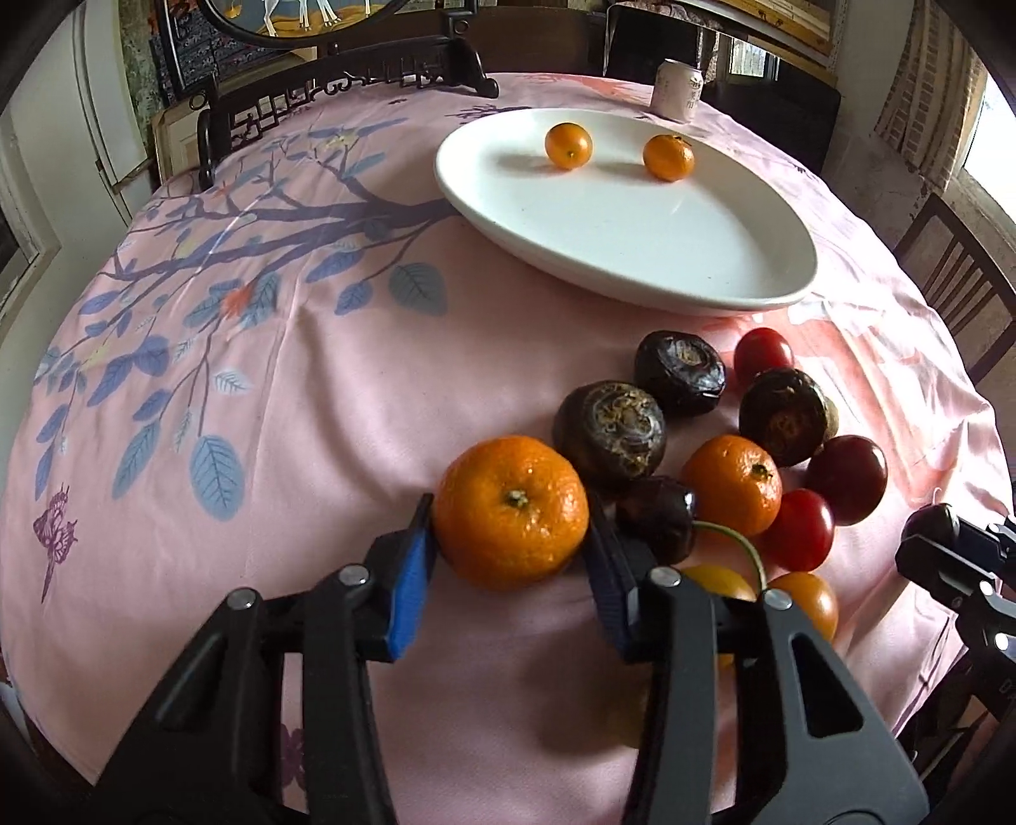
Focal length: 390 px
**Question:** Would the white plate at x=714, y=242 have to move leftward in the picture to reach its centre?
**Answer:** yes

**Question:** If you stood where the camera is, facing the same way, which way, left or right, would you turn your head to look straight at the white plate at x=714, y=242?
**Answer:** right

